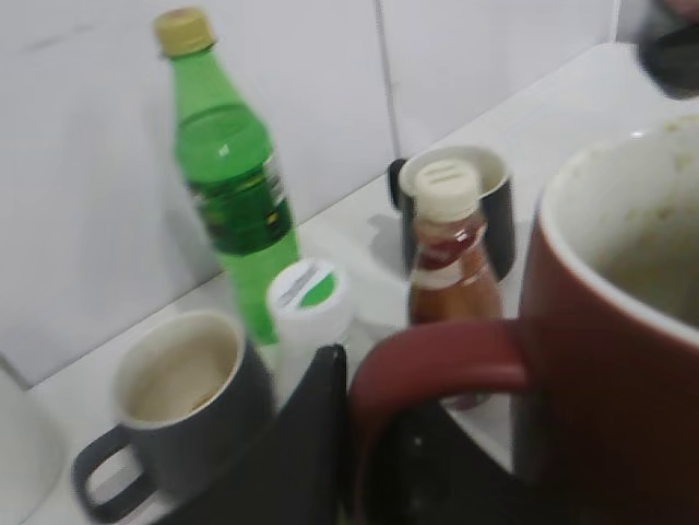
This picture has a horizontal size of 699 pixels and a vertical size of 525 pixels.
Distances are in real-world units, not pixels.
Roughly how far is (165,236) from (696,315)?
0.399 meters

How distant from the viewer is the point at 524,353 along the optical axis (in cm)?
8.2

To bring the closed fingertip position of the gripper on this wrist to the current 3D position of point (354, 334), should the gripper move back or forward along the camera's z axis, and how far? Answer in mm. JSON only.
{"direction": "forward", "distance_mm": 92}

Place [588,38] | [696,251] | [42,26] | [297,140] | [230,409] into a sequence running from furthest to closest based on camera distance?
1. [588,38]
2. [297,140]
3. [42,26]
4. [230,409]
5. [696,251]

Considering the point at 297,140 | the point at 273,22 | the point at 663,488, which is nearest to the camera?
the point at 663,488

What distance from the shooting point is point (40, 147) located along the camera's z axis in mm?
361

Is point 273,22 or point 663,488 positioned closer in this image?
point 663,488

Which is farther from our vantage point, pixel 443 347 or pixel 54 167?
pixel 54 167

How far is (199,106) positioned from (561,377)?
0.275m

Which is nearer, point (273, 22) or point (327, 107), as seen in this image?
point (273, 22)

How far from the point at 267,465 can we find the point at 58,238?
0.376 m

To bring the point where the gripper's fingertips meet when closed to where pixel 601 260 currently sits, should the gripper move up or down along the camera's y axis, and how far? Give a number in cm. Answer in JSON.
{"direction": "up", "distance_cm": 3.2}

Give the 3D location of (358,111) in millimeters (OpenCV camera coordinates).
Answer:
(9, -127, 513)

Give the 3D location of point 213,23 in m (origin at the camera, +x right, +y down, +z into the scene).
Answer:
(-0.099, -0.161, 0.396)

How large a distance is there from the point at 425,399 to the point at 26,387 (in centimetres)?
43.3

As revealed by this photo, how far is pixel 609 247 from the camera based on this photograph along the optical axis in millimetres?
103

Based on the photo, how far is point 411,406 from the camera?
0.285ft

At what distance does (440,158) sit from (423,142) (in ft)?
0.491

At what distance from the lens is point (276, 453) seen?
76 mm

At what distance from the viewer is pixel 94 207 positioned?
0.398m

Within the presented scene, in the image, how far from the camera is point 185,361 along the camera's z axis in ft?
1.093

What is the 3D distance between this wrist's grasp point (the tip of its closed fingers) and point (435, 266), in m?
0.169

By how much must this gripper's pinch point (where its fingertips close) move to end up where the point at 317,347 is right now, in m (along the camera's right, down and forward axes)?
(-0.015, 0.003, 0.082)

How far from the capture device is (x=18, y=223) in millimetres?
371

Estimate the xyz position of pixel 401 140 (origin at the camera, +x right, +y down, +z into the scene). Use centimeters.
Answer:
(5.4, -10.9, 56.4)

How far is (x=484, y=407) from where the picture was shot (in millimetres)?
336

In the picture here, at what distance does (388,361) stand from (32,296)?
0.390 metres
